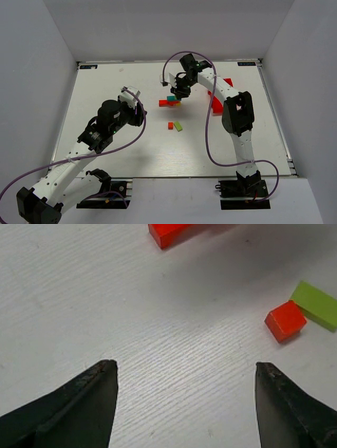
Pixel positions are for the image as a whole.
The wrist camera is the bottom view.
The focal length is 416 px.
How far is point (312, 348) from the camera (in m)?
0.380
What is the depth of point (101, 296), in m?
0.388
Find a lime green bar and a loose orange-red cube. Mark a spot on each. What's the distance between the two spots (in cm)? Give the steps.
Lime green bar: at (319, 304), depth ≈ 38.0 cm
Loose orange-red cube: at (286, 321), depth ≈ 36.1 cm
Gap across the image ≈ 3.8 cm
Depth gap = 38.0 - 36.1 = 1.9 cm
Distance = sqrt(gap across the image^2 + depth gap^2) = sqrt(3.8^2 + 1.9^2) = 4.2 cm
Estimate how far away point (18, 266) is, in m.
0.393
